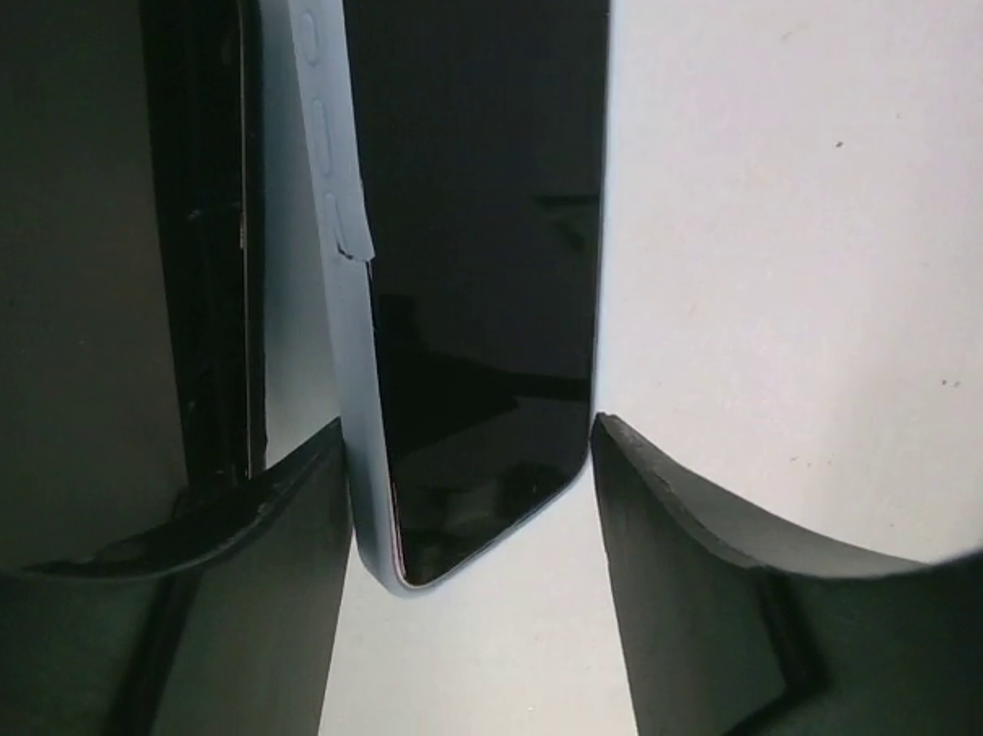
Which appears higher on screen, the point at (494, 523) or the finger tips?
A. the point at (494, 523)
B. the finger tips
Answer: B
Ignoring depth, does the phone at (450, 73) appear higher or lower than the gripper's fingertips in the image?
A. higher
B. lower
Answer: A
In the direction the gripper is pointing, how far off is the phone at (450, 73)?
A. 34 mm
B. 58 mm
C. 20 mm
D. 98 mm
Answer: A
